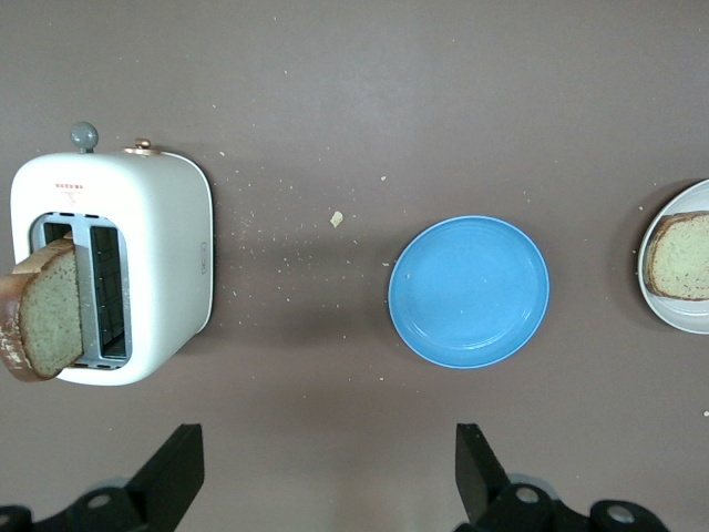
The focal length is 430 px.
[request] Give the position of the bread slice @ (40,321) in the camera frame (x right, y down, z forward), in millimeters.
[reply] (-260, 42, 348)
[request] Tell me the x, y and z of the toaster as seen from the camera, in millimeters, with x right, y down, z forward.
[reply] (-196, -57, 375)
